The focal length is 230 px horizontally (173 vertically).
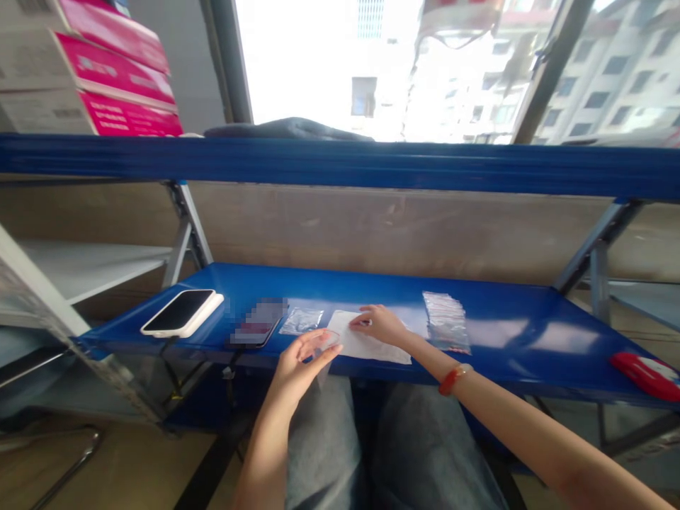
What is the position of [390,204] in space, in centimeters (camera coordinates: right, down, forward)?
(22.2, -29.4, 97.9)

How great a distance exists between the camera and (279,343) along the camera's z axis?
0.433 meters

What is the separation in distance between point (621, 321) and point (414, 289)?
1627mm

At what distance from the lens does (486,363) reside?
0.689 meters

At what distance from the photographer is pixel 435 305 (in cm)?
52.7

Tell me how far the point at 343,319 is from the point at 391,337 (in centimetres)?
14.3

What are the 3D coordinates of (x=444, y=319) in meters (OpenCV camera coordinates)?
(0.227, 0.184, 0.478)

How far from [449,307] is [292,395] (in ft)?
1.303

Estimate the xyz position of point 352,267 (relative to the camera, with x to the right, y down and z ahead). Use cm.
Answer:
(7.5, 9.5, 125.8)

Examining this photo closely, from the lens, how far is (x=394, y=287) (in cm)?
67.4

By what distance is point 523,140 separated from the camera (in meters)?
0.652

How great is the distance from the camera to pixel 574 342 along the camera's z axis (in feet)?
2.114

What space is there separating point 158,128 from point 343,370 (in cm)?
57.8

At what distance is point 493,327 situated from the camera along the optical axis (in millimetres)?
674

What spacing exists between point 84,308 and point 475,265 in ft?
7.122

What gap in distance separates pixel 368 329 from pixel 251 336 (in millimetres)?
233

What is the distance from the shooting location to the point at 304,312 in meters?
0.522

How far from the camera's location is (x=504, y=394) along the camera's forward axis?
24.5cm
